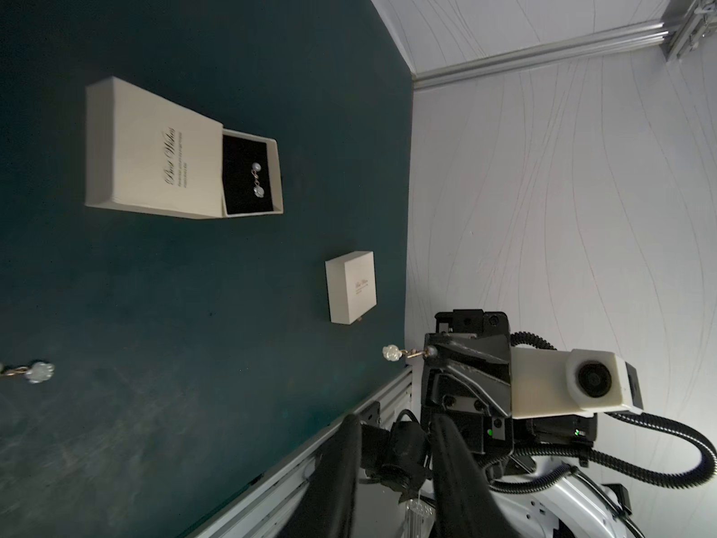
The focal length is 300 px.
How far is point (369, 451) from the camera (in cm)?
49.9
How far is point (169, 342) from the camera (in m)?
0.26
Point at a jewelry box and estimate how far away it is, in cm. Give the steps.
Pixel: (151, 151)
Endpoints: (176, 217), (189, 109)
Apparent size = √((189 - 176)² + (217 - 109)²) = 109 px
True size ≈ 8.0 cm
Distance from the camera = focal length · true size / apparent size = 300 · 8.0 / 109 = 22.0 cm
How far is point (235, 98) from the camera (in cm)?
31.3
